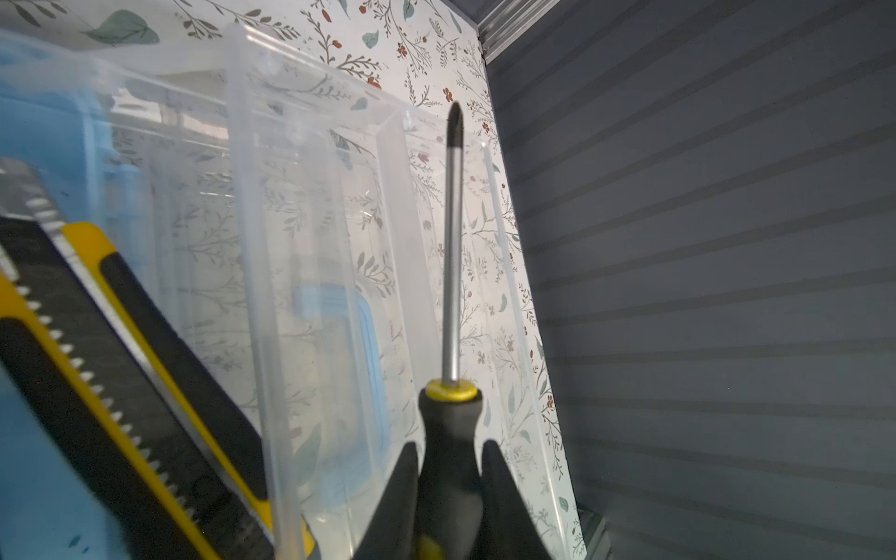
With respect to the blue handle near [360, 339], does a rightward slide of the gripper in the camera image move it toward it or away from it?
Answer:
away from it
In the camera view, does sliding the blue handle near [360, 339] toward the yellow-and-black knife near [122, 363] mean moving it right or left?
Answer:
left
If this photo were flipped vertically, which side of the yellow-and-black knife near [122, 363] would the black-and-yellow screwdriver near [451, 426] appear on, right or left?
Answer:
right
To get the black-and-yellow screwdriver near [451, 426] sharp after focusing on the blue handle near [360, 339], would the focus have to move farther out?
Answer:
no
